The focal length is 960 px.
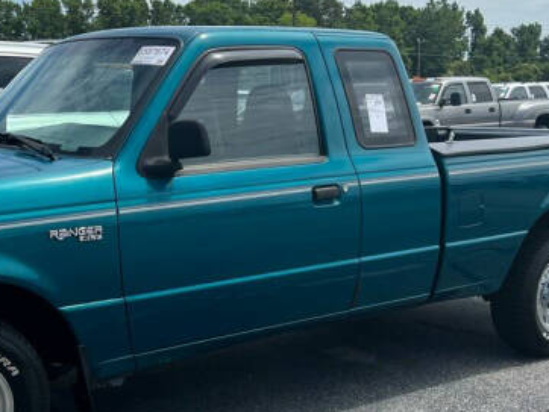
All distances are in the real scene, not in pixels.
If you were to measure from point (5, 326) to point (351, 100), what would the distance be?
85.2 inches

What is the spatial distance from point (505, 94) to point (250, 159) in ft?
88.3

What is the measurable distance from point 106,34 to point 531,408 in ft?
9.55

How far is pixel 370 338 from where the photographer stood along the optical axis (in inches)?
249

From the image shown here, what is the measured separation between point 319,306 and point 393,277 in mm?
504

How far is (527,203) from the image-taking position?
5685 millimetres

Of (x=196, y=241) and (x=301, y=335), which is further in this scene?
(x=301, y=335)

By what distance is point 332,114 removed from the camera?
4.87m

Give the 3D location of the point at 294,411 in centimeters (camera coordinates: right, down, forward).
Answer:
(10, 105, 496)

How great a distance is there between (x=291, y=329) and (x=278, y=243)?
18.6 inches

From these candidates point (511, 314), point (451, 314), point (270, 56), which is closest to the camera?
point (270, 56)

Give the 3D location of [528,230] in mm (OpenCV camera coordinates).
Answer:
(1474, 146, 5761)

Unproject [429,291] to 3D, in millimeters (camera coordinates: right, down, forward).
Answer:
(833, 462, 5281)

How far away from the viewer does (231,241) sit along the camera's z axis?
4346mm

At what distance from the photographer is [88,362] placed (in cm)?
400

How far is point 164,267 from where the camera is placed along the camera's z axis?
13.6 feet

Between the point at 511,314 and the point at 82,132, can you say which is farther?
the point at 511,314

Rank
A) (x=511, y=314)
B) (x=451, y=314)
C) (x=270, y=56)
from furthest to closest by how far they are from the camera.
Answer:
(x=451, y=314) → (x=511, y=314) → (x=270, y=56)

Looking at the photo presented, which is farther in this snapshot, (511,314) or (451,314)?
(451,314)

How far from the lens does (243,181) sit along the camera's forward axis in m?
4.43

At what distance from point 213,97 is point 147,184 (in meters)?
0.60

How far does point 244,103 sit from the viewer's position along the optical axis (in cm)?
459

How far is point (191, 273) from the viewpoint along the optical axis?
4.23 meters
